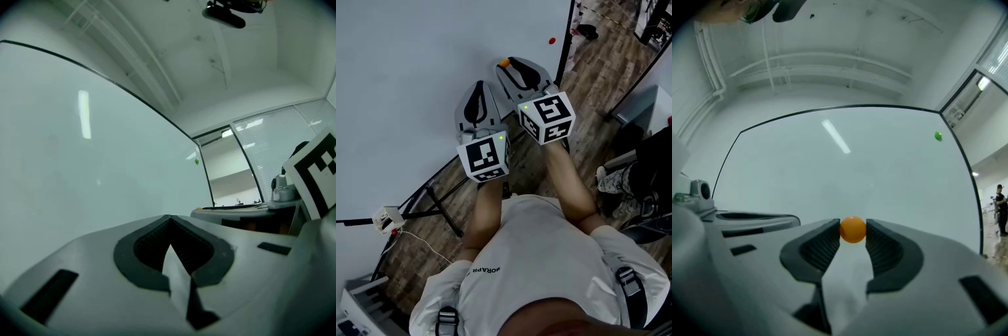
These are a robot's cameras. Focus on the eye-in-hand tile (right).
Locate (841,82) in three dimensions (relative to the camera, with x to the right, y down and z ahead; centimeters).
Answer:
(-1.6, -160.2, 152.0)

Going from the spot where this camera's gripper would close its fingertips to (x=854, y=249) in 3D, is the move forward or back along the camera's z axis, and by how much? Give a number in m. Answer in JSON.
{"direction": "forward", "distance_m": 0.051}

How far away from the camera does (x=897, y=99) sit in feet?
5.055

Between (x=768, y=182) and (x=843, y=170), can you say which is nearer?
(x=843, y=170)

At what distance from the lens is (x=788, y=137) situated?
1.129ft

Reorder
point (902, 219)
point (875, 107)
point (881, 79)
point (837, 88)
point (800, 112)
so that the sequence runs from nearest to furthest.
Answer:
1. point (902, 219)
2. point (875, 107)
3. point (800, 112)
4. point (881, 79)
5. point (837, 88)

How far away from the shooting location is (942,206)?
0.487 feet

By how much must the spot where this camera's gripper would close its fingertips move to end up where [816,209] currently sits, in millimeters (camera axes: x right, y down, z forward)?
(-61, 38, 106)

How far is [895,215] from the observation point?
0.171m

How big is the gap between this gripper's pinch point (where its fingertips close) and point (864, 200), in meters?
0.104

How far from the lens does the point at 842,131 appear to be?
30.5 cm

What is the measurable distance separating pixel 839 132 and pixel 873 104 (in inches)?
8.06

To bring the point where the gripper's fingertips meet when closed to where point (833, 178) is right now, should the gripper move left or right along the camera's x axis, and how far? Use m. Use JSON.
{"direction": "left", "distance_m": 0.023}

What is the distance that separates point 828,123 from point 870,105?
19.2cm

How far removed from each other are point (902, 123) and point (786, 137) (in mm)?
420

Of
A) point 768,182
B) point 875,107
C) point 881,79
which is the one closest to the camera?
point 768,182

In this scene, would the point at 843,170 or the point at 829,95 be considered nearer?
the point at 843,170

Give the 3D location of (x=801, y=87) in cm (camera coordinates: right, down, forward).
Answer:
(-74.3, -143.3, 146.6)

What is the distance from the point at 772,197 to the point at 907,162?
1.217 feet

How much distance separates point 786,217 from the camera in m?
0.098

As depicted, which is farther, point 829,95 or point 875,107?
point 829,95

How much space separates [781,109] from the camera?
47.99 inches

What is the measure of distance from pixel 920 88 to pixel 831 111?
5.555 feet

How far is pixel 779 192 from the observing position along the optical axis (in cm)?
24.9

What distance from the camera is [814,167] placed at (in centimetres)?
26.2

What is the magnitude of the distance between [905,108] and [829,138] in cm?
33.5

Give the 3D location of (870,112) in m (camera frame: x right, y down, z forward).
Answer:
(0.110, -0.212, 0.330)
